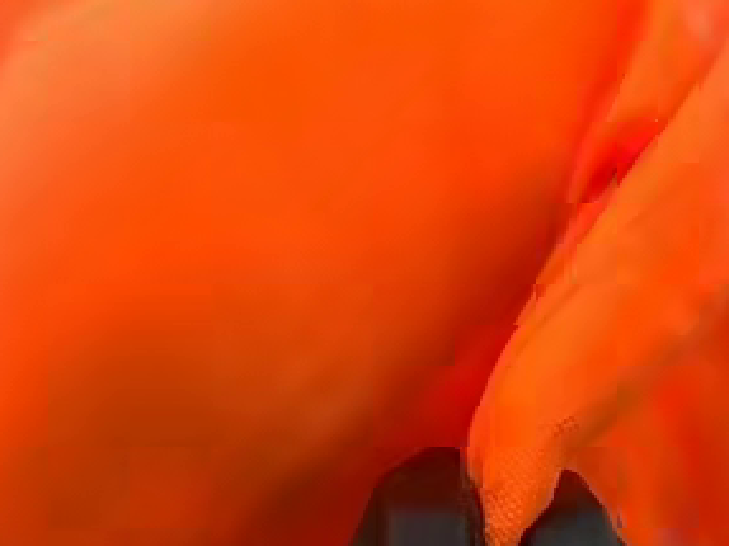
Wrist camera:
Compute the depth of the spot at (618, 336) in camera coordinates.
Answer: 8.3 cm.
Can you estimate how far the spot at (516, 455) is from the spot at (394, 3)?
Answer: 4.9 cm.
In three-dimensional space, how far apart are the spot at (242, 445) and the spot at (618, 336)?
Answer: 3.3 cm.
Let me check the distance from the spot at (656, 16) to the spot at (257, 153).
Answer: 4.4 cm.
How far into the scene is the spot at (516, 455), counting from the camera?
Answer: 7.6 cm.
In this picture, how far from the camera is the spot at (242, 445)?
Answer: 8.4 cm.
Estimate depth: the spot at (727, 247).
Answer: 9.2 cm.
